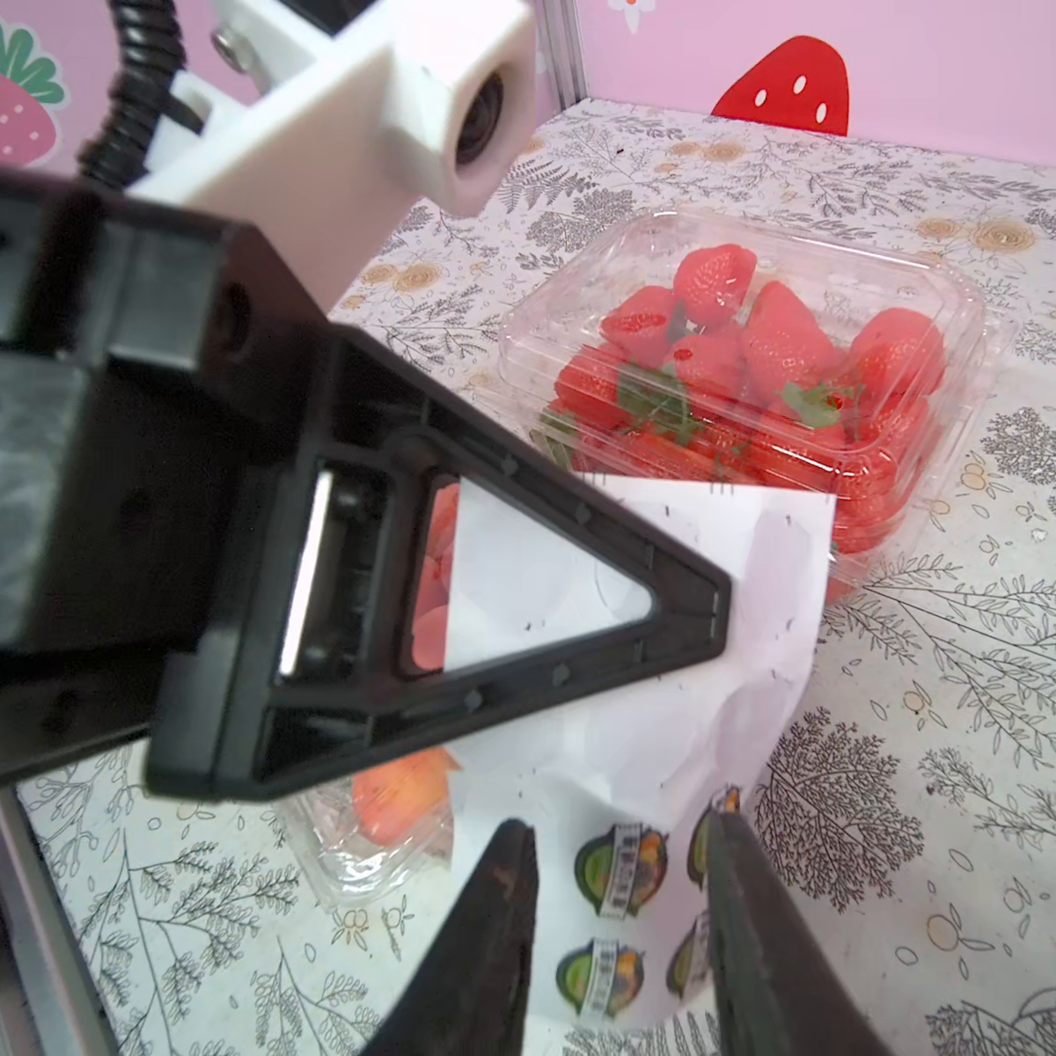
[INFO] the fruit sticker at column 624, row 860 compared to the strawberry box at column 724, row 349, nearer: The fruit sticker
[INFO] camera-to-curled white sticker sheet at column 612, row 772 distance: 104 mm
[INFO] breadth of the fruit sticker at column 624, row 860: 16 mm
